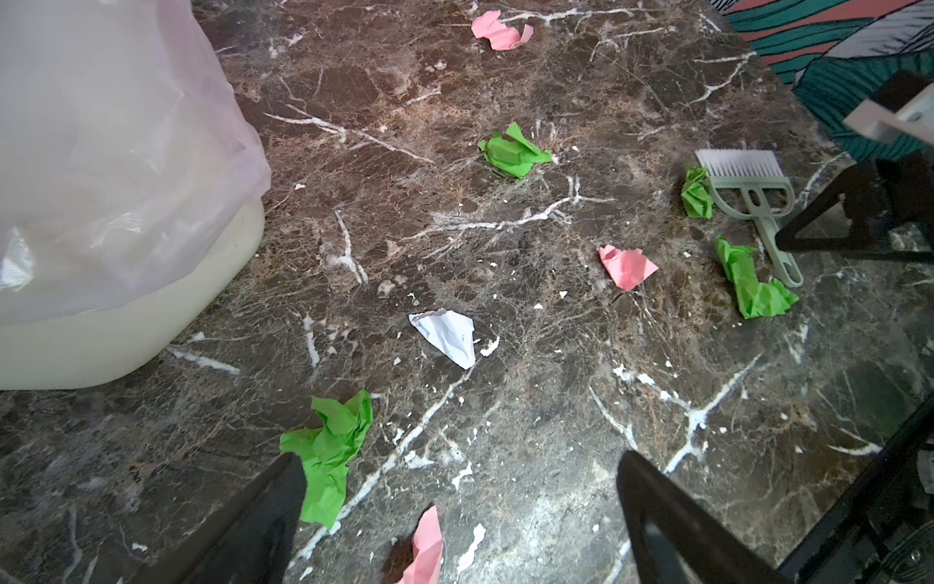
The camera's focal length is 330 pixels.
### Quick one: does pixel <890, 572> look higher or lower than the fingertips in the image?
lower

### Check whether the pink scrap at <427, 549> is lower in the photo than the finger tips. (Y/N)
Y

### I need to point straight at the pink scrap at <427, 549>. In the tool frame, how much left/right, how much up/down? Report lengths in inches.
left: 0.8in, down: 6.5in

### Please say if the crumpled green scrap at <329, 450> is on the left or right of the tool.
left

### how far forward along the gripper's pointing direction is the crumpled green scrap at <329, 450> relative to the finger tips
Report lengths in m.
0.088m

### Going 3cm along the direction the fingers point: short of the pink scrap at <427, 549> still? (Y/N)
Y

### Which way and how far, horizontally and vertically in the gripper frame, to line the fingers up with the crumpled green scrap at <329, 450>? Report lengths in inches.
left: 3.3in, down: 4.1in

